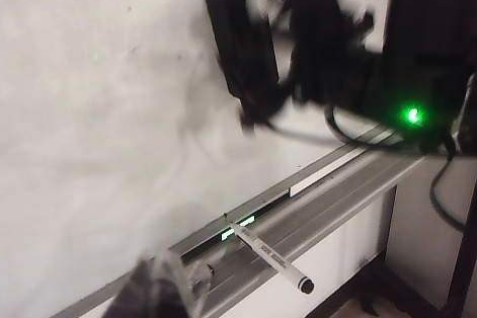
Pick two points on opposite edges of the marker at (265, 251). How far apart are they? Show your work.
Actual span ≈ 12.0 cm
Edge pixels: (230, 222), (311, 290)
Span in pixels = sqrt((311 - 230)^2 + (290 - 222)^2) = 106 px
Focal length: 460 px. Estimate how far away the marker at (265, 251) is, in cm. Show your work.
Distance from the camera = focal length * actual span / span in pixels = 460 * 12.0 / 106 = 52.1 cm
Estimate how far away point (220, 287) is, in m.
0.499
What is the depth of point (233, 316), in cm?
120.8
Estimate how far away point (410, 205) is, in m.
1.397
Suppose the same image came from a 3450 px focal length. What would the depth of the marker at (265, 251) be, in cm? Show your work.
Distance from the camera = focal length * actual span / span in pixels = 3450 * 12.0 / 106 = 390.6 cm
